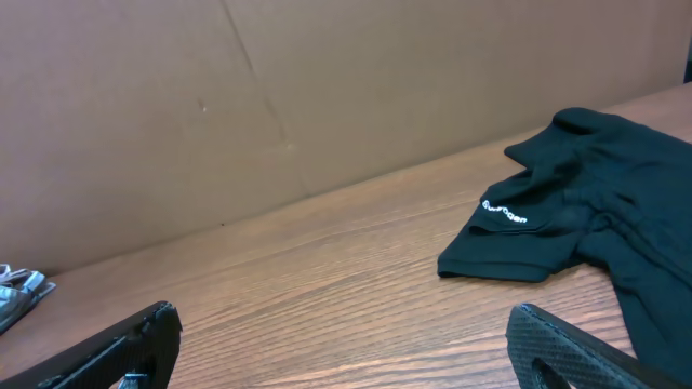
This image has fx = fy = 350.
Could you estimate how far point (443, 138) is from the camera, in centimetres? 61.0
I'm trying to figure out if the brown cardboard wall seen at (324, 88) or point (648, 334) is closer to the camera. Which? point (648, 334)
Please report the distance between the lens and point (163, 324). I need it in centimetres. 8.7
Which one is more in the foreground, point (209, 141) or point (274, 326)? point (274, 326)
Check which of point (594, 17) and point (61, 304) is farther from the camera. point (61, 304)
